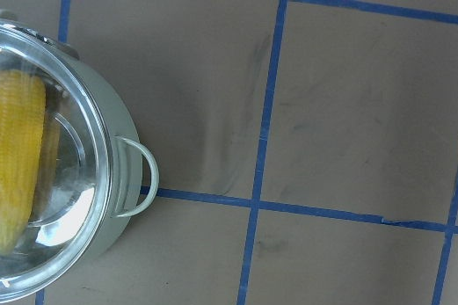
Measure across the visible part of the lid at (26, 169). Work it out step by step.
Actual span: about 21.9 cm
Opposite edges: (26, 33), (26, 294)
Span in the image = 294 - 33 = 261 px
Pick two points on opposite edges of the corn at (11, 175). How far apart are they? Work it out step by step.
Actual span: about 16.7 cm
Opposite edges: (7, 253), (17, 70)
Span in the image = sqrt((17 - 7)^2 + (253 - 70)^2) = 183 px
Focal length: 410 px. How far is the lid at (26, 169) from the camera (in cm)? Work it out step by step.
Depth = focal length * actual span / span in the image = 410 * 21.9 / 261 = 34.4 cm
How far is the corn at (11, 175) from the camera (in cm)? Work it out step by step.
Depth = focal length * actual span / span in the image = 410 * 16.7 / 183 = 37.4 cm
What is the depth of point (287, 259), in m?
0.489
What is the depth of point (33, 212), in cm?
37.8
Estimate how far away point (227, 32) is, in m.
0.458
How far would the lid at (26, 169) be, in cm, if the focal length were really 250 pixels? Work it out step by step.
Depth = focal length * actual span / span in the image = 250 * 21.9 / 261 = 21.0 cm
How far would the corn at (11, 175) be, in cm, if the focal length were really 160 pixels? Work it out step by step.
Depth = focal length * actual span / span in the image = 160 * 16.7 / 183 = 14.6 cm
